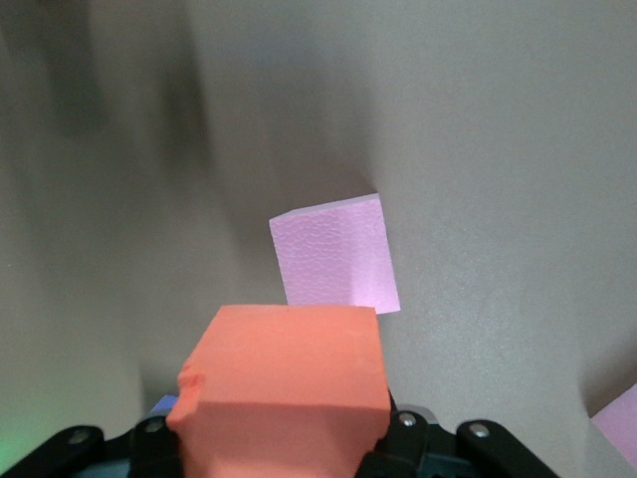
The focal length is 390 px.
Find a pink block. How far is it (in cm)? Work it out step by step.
Pixel: (332, 248)
Edges: (281, 272), (388, 252)
Span in pixels = sqrt((388 - 281)^2 + (272 - 252)^2) = 109 px
Actual span: about 5.8 cm
Distance from the camera = focal length * actual span / span in pixels = 390 * 5.8 / 109 = 20.8 cm
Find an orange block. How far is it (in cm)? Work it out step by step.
Pixel: (284, 393)
Edges: (180, 391), (387, 391)
Span in pixels = 387 - 180 = 207 px
Actual span: about 6.0 cm
Distance from the camera = focal length * actual span / span in pixels = 390 * 6.0 / 207 = 11.3 cm
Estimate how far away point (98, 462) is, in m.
0.100
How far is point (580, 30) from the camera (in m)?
0.219
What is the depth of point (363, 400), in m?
0.104
